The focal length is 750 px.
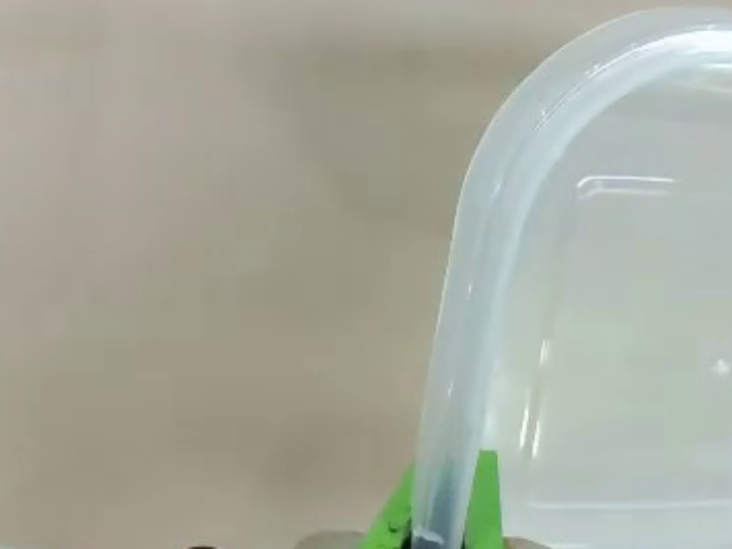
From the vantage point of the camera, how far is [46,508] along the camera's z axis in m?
0.35

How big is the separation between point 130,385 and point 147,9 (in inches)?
6.95

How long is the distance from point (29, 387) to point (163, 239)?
10.0 centimetres

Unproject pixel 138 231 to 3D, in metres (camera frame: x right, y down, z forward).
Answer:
(-0.104, -0.021, 0.332)

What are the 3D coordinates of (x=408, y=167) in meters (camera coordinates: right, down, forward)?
(0.020, -0.051, 0.350)

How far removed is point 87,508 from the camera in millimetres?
355

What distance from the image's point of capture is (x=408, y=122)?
0.34m

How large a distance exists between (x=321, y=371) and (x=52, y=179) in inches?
6.24

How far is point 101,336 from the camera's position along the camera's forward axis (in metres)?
0.34

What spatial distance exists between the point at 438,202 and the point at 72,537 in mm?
257

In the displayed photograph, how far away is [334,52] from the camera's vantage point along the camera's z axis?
1.086ft

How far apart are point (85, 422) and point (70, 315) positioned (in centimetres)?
5.5

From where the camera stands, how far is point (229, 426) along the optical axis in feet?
1.18

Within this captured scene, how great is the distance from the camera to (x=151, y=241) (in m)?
0.33

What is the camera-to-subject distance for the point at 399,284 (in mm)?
362

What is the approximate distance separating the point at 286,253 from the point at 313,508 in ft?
0.45

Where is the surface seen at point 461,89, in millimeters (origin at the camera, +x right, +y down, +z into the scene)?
(45, -89, 346)

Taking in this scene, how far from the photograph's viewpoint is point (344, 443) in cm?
37.5
